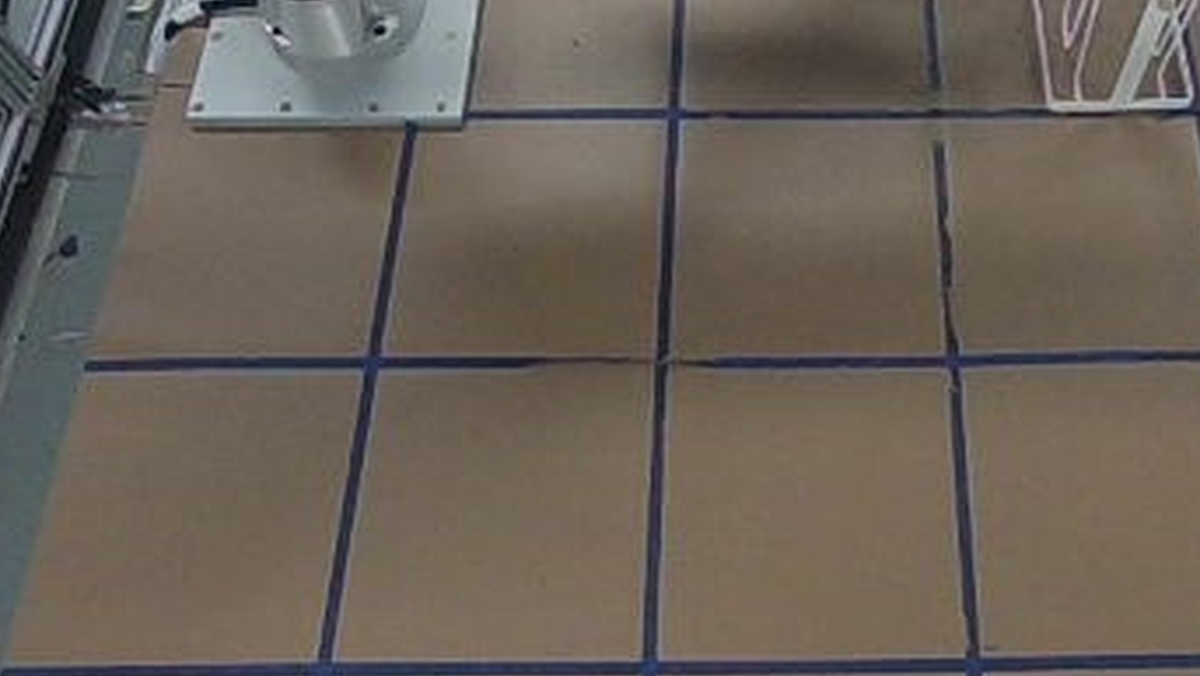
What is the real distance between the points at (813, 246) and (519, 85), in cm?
31.9
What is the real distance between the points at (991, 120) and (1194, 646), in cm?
47.0
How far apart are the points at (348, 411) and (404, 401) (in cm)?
4.4
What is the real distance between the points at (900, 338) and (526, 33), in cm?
46.4
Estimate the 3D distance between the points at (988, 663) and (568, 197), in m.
0.52
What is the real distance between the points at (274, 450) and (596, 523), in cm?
26.7
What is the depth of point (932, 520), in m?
1.00
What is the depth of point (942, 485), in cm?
100.9
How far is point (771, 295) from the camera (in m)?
1.09
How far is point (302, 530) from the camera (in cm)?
99.8
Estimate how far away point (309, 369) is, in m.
1.06
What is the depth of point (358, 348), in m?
1.07
